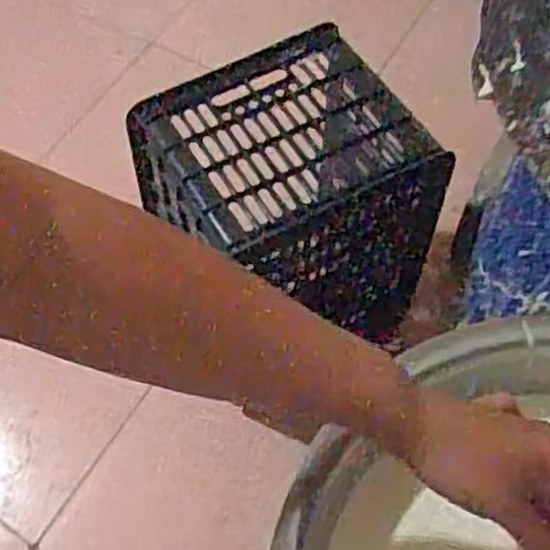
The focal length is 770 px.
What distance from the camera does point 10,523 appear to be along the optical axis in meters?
1.09

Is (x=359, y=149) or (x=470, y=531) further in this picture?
(x=359, y=149)

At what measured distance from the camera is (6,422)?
1.14 m

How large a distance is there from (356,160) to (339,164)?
1.9 centimetres

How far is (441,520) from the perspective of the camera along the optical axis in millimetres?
556

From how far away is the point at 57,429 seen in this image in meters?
1.15

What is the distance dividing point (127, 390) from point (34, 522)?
0.23 meters

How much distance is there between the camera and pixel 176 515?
3.642 ft

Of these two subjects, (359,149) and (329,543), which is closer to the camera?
(329,543)

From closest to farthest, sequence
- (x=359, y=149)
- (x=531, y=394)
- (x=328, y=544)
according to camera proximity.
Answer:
(x=328, y=544), (x=531, y=394), (x=359, y=149)

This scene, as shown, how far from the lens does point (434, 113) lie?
112.0 cm

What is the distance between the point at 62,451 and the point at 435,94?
749mm

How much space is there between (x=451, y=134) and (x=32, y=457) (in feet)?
2.57

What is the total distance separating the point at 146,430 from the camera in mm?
1146

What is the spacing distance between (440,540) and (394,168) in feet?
1.53

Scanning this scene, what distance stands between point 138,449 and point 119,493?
65 millimetres

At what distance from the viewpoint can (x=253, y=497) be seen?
111.3 cm

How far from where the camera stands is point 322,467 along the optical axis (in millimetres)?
524

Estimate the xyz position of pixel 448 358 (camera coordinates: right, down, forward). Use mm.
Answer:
(117, 56, 564)

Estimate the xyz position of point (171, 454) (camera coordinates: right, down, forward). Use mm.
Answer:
(-156, 261, 1137)

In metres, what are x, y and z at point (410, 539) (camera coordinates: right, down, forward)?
(0.086, 0.175, 0.547)

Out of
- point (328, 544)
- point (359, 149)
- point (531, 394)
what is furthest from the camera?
point (359, 149)
